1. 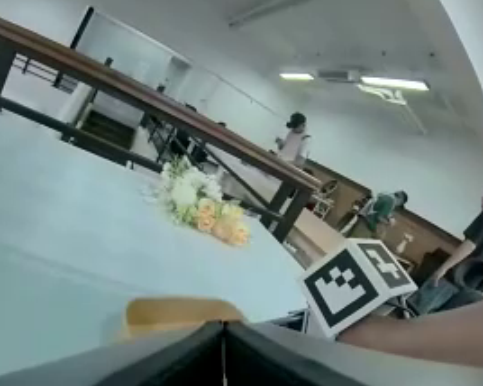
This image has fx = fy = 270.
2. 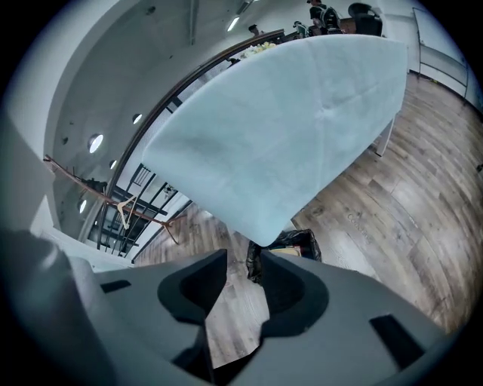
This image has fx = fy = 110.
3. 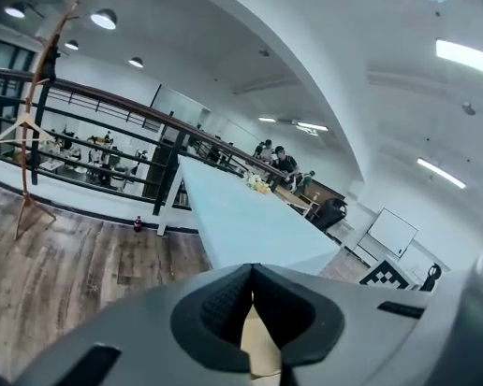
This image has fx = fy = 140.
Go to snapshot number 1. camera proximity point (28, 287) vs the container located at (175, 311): Point (28, 287).
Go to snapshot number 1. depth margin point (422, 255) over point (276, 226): 8 feet.
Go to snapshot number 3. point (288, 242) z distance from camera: 2 feet.
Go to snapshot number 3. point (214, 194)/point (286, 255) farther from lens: Point (214, 194).
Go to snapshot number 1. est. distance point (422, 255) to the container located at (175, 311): 14 feet.
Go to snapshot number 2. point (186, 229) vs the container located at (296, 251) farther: Point (186, 229).
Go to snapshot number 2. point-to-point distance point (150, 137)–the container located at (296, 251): 24 feet.
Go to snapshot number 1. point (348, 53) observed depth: 14 feet.
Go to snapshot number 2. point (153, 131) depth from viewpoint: 15 feet.
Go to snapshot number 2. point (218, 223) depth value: 3 feet.
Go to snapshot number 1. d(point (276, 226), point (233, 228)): 2 feet.
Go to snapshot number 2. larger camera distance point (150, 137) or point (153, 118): Point (150, 137).
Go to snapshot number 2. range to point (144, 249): 6 feet.
